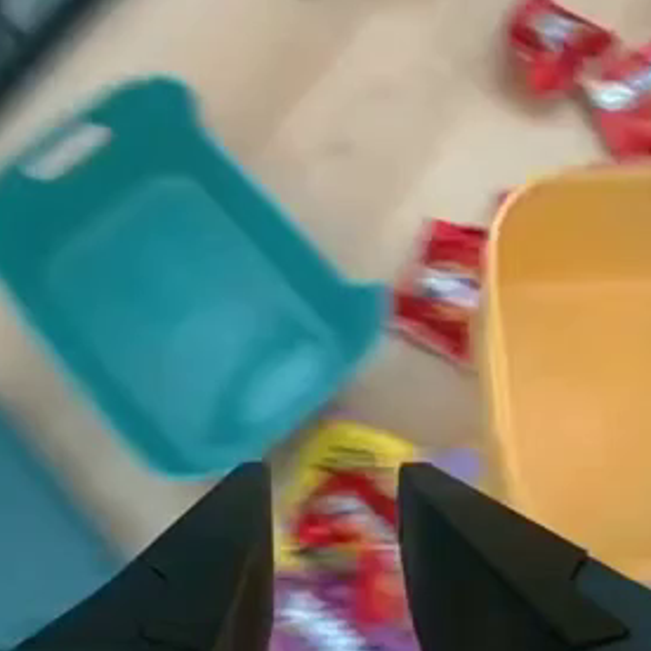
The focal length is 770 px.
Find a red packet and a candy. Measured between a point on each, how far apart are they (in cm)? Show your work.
Red packet: at (557, 41), depth ≈ 49.6 cm
Candy: at (642, 90), depth ≈ 48.6 cm
Difference across the image ≈ 6.2 cm
Depth difference = 49.6 - 48.6 = 1.0 cm
Total distance = sqrt(difference across the image^2 + depth difference^2) = sqrt(6.2^2 + 1.0^2) = 6.3 cm
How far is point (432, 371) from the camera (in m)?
0.438
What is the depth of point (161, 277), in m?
0.459
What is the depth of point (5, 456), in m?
0.429
